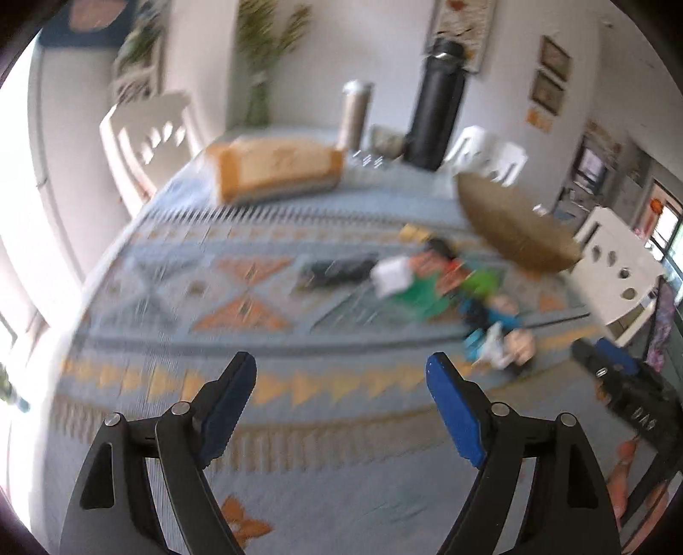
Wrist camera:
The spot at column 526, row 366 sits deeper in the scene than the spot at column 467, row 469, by 1.8 inches.
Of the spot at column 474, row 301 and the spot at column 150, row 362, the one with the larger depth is the spot at column 474, row 301.
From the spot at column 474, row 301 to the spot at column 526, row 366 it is 3.3 inches.
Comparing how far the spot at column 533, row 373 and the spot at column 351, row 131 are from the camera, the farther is the spot at column 351, row 131.
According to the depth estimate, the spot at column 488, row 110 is 34.6 inches from the camera.
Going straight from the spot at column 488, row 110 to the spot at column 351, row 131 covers 33.7 inches.
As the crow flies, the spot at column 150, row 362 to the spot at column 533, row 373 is 13.5 inches.
